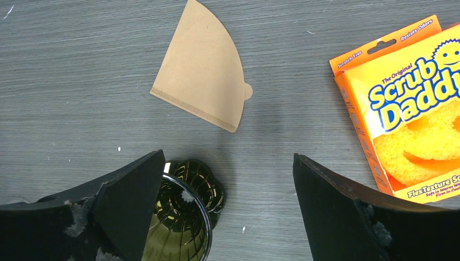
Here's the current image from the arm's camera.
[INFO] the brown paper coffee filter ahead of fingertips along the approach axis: 13.4 centimeters
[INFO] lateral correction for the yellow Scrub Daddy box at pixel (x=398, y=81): right
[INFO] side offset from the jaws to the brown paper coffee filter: 3.3 centimeters left
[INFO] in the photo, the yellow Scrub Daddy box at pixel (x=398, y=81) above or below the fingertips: above
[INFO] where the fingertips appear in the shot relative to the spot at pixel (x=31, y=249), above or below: above
